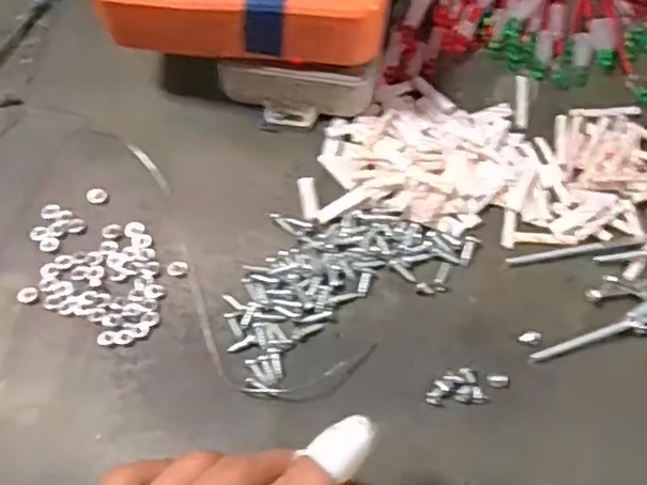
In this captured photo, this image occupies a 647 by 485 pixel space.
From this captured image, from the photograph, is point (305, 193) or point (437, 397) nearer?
point (437, 397)

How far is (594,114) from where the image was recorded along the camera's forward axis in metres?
0.346

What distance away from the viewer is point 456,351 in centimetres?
29.4

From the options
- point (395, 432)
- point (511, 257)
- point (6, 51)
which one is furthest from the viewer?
point (6, 51)

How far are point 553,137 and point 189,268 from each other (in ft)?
0.611

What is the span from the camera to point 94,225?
31.8 centimetres

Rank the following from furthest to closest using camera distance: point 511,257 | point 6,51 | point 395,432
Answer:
point 6,51 → point 511,257 → point 395,432

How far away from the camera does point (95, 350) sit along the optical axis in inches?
11.33

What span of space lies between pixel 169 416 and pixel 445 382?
119mm

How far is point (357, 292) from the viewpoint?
30.4cm

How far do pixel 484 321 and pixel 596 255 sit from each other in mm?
60

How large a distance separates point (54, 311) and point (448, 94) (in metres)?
0.219

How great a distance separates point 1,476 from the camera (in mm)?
260

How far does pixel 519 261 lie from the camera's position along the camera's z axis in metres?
0.312

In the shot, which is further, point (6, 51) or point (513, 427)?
point (6, 51)

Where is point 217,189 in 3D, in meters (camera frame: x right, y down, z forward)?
(-0.052, -0.025, 0.329)

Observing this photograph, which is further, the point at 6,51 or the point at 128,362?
the point at 6,51

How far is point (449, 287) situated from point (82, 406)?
0.558 feet

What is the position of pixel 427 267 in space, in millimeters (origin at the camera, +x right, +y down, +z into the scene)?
(47, 13, 309)

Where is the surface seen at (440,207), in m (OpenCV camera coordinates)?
(0.053, -0.015, 0.316)

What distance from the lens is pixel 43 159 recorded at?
0.334 meters

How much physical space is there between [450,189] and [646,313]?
0.325 feet

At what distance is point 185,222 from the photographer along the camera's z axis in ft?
1.050
